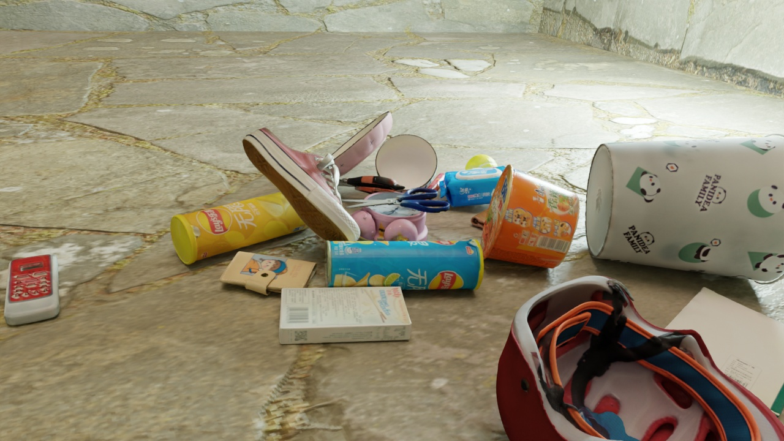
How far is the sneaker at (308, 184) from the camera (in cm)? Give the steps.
Edges: (260, 129), (357, 240)
True size across the line of sight ≈ 21.8 cm
Size in the image = √((357 − 260)² + (240 − 129)²) = 147 px
Focal length ≈ 560 px
Distance from the camera = focal length × true size ÷ size in the image = 560 × 21.8 ÷ 147 = 83.0 cm
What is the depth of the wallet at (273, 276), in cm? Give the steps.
Edges: (225, 268), (308, 281)
True size across the line of sight ≈ 11.4 cm
Size in the image = √((308 − 225)² + (281 − 268)²) = 84 px
Distance from the camera = focal length × true size ÷ size in the image = 560 × 11.4 ÷ 84 = 76.0 cm
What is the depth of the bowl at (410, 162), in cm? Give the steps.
Edges: (375, 162), (437, 162)
True size across the line of sight ≈ 11.9 cm
Size in the image = 437 − 375 = 62 px
Distance from the camera = focal length × true size ÷ size in the image = 560 × 11.9 ÷ 62 = 107.5 cm
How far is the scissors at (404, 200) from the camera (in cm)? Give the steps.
Edges: (343, 200), (450, 207)
True size across the line of sight ≈ 16.6 cm
Size in the image = √((450 − 343)² + (207 − 200)²) = 107 px
Distance from the camera = focal length × true size ÷ size in the image = 560 × 16.6 ÷ 107 = 86.9 cm
